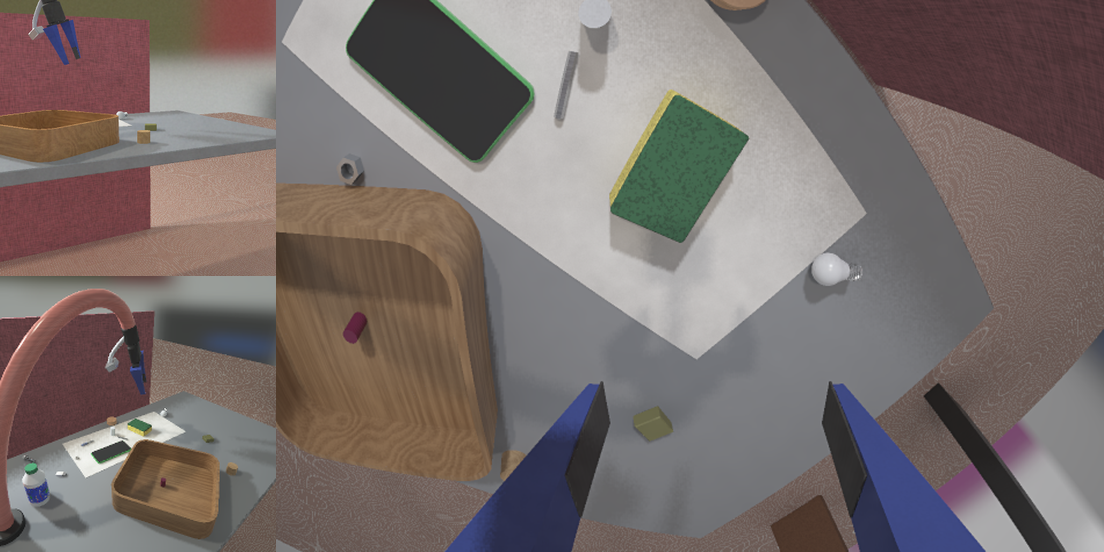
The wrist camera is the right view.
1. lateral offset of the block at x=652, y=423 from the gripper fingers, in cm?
Left by 6.8 cm
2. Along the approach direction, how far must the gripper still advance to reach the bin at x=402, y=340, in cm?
16.0 cm
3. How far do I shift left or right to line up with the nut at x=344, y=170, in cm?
Left by 28.0 cm
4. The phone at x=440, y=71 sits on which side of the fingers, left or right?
Left
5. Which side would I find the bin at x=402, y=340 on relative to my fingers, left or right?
Left
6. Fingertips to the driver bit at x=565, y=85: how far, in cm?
22.4 cm
